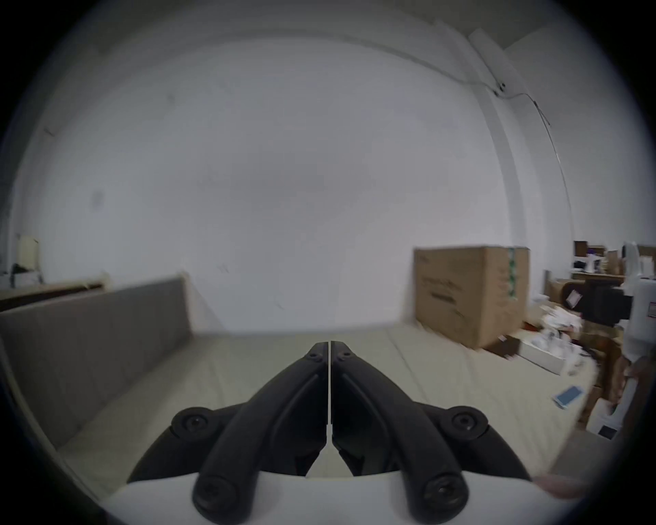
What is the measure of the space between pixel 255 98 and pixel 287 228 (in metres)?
1.06

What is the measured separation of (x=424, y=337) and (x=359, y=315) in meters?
0.44

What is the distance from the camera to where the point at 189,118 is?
3.098ft

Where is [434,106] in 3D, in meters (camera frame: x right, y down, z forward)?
(1.024, -1.513, 1.271)

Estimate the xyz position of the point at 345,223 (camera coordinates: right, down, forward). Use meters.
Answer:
(0.110, -0.249, 1.186)

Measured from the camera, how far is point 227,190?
1054 millimetres

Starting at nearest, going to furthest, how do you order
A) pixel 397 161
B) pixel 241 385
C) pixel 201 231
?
pixel 241 385, pixel 201 231, pixel 397 161

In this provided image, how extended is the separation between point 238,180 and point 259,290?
0.70 m

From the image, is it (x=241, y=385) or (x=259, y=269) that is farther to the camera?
(x=259, y=269)

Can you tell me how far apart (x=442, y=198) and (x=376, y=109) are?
2.878ft

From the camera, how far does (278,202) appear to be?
1.11 m

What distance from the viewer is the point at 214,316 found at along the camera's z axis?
1.06 m

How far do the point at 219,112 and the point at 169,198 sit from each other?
72.5cm

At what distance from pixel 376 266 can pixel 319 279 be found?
0.37 metres

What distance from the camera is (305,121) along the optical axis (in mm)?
1106

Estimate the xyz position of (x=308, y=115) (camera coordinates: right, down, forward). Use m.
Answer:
(-0.137, -1.046, 1.106)

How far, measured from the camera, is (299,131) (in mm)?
1104

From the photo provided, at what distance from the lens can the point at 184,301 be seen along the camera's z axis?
0.94 m

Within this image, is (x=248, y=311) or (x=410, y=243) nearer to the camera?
(x=248, y=311)

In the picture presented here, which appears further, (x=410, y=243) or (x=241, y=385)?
(x=410, y=243)

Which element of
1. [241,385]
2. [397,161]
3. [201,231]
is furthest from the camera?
[397,161]

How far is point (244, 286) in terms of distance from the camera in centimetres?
109.8

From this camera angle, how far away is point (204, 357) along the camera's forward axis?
2.385ft
